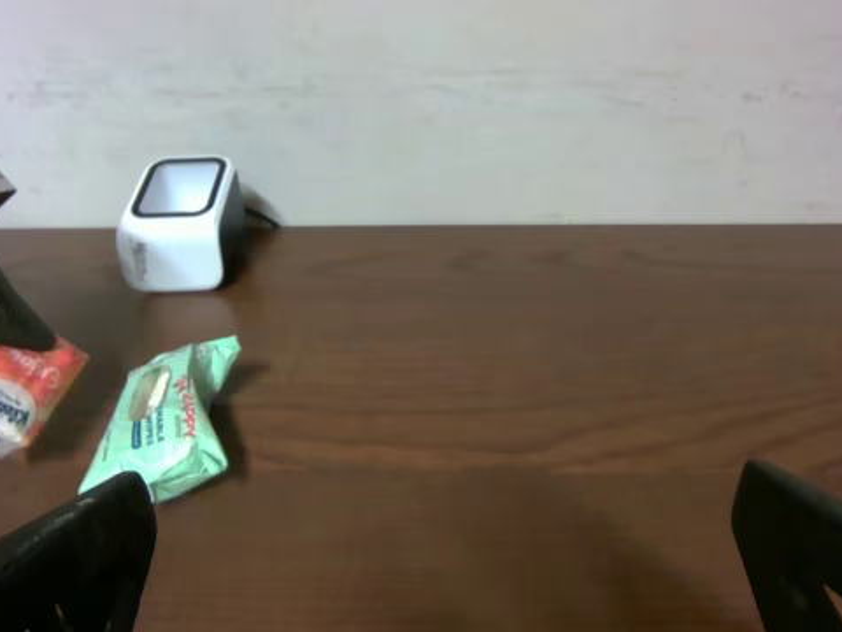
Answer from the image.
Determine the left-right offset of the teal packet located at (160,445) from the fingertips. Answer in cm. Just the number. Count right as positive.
-14
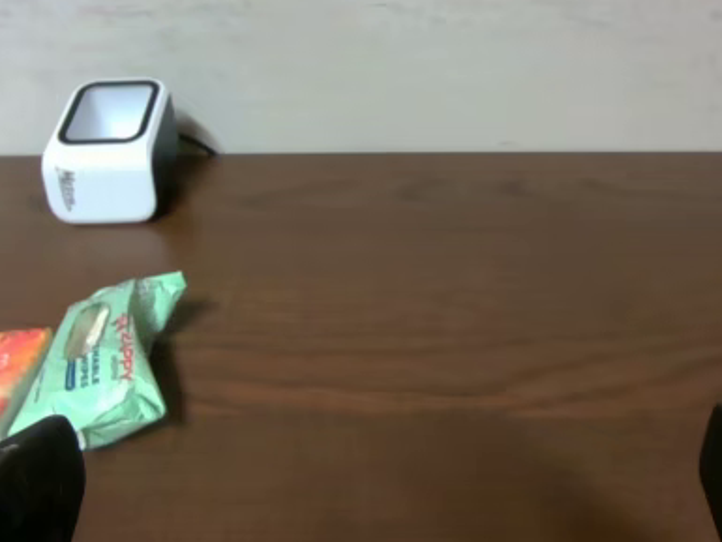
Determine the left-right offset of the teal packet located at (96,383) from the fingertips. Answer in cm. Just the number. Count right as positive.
-14
